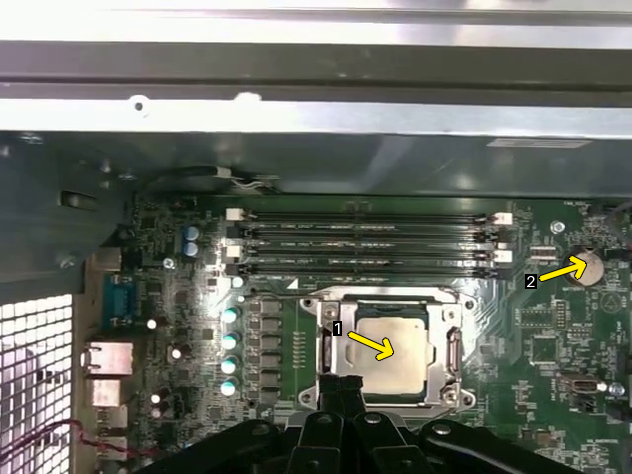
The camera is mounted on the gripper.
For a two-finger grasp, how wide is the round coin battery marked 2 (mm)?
23
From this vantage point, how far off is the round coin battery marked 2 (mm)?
223
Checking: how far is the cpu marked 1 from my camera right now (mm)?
220
